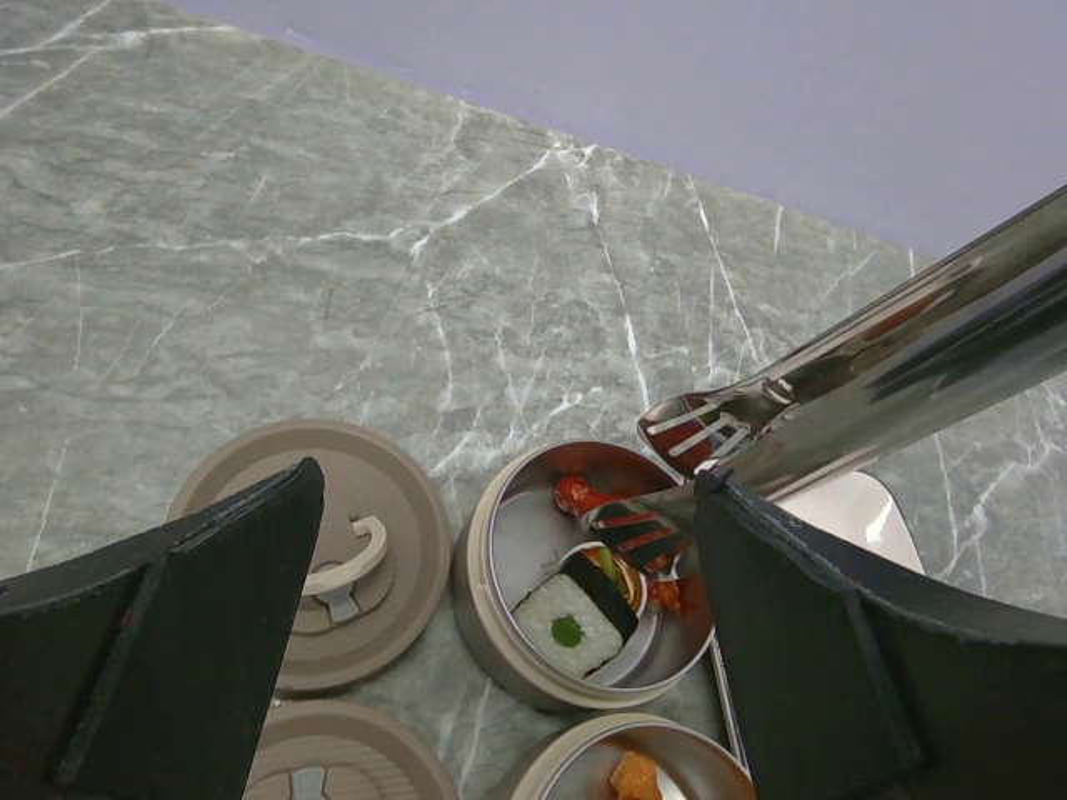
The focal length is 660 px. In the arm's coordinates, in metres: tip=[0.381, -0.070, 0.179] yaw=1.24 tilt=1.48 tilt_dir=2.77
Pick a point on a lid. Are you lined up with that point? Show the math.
Lid: at (384, 534)
Where the gripper would land if lowered straight down: (385, 636)
Error right in the picture: about -0.008 m
Error up in the picture: about 0.039 m
Picture right, in the arm's axes = (cos(yaw), sin(yaw)) = (cos(1.24), sin(1.24)) = (0.325, 0.946)
Picture up, in the arm's axes = (-sin(yaw), cos(yaw)) = (-0.946, 0.325)
Move = error right * picture right + error up * picture up = -0.008 * (0.325, 0.946) + 0.039 * (-0.946, 0.325) = (-0.039, 0.005) m
New position = tip + move = (0.381, -0.070) + (-0.039, 0.005) = (0.342, -0.065) m
Distance to move = sqrt((-0.039)^2 + 0.005^2) = 0.039 m
Lined up (within 0.02 m)? 0.039 >= 0.02, so no
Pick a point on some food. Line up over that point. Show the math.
Food: at (636, 774)
Where the gripper would land if lowered straight down: (385, 636)
Error right in the picture: about 0.109 m
Error up in the picture: about -0.046 m
Picture right, in the arm's axes = (cos(yaw), sin(yaw)) = (cos(1.24), sin(1.24)) = (0.325, 0.946)
Picture up, in the arm's axes = (-sin(yaw), cos(yaw)) = (-0.946, 0.325)
Move = error right * picture right + error up * picture up = 0.109 * (0.325, 0.946) + (-0.046) * (-0.946, 0.325) = (0.079, 0.088) m
New position = tip + move = (0.381, -0.070) + (0.079, 0.088) = (0.460, 0.018) m
Distance to move = sqrt(0.079^2 + 0.088^2) = 0.118 m
Lined up to begin with (within 0.02 m)? 0.118 >= 0.02, so no
